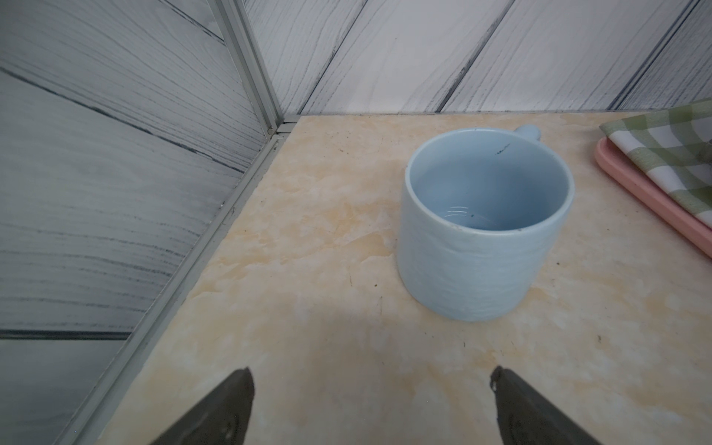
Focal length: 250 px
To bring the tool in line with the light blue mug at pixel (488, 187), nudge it right.
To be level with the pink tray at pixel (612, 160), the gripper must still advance 0.187 m.
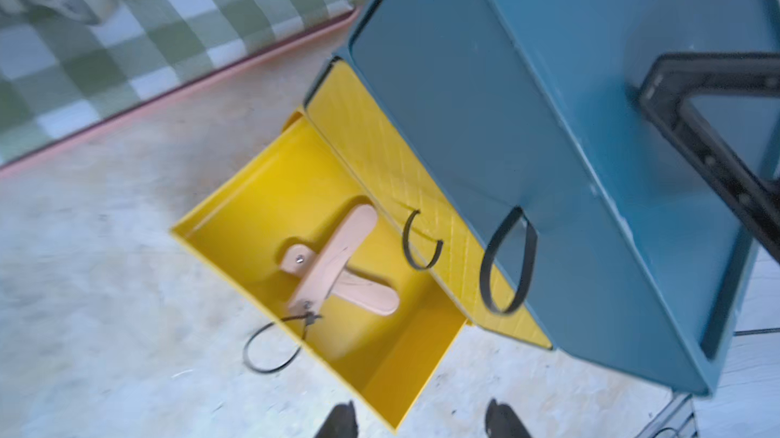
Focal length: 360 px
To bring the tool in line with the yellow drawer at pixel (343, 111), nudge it left.
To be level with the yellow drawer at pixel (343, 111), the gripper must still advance 0.122 m.
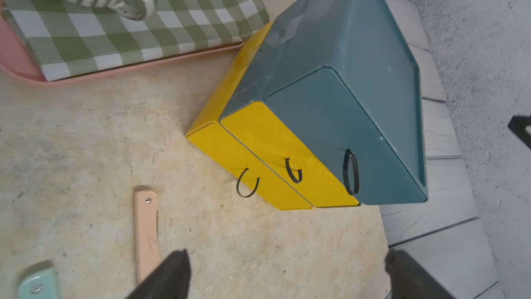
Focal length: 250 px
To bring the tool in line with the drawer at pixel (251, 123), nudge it left.
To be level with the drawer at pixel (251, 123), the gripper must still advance 0.159 m.
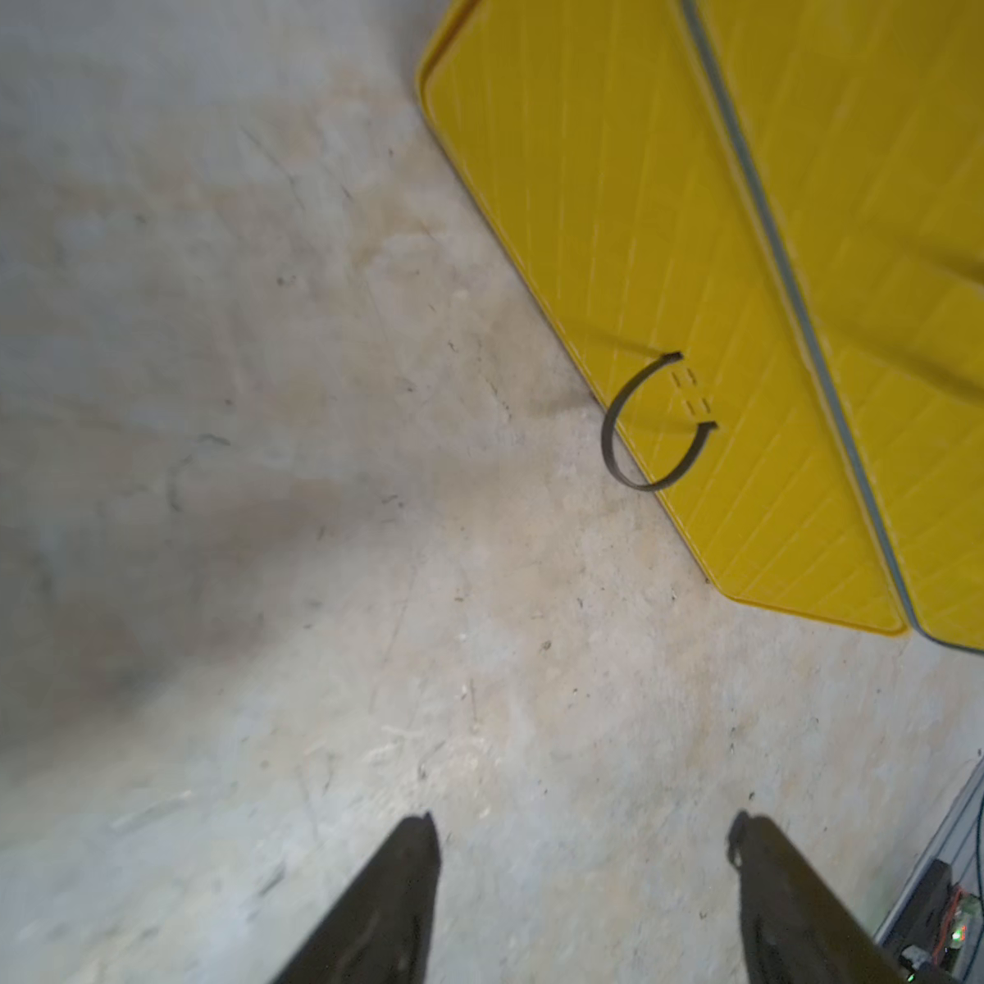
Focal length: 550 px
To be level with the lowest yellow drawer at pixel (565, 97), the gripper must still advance 0.074 m.
